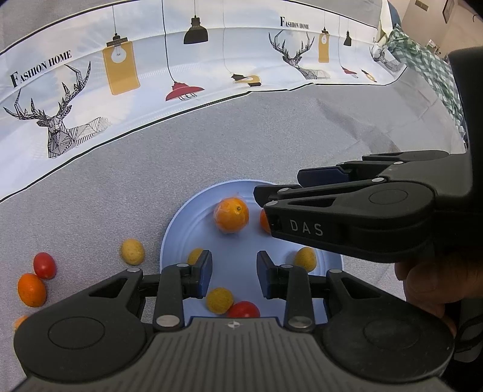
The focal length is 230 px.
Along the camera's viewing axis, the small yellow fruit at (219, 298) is 8 in out.
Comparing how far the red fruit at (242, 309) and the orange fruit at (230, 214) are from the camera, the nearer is the red fruit.
